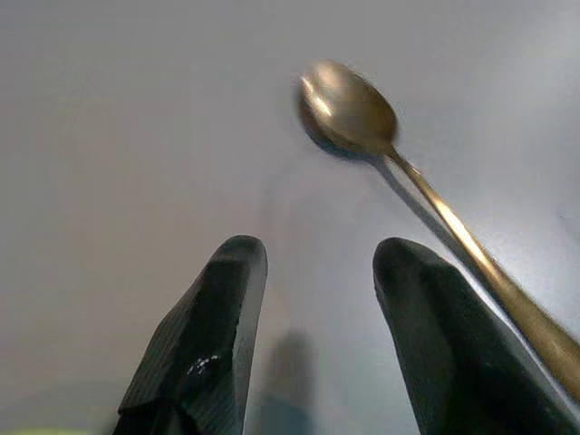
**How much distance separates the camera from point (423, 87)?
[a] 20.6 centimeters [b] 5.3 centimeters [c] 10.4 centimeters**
a

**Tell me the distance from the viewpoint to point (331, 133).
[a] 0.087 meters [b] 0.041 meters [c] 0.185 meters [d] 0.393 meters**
c

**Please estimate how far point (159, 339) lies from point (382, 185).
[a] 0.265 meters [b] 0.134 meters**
b

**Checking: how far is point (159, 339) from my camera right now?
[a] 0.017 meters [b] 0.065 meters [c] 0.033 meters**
b

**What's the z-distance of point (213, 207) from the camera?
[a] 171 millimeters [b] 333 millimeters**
a

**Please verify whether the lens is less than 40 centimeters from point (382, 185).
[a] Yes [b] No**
a

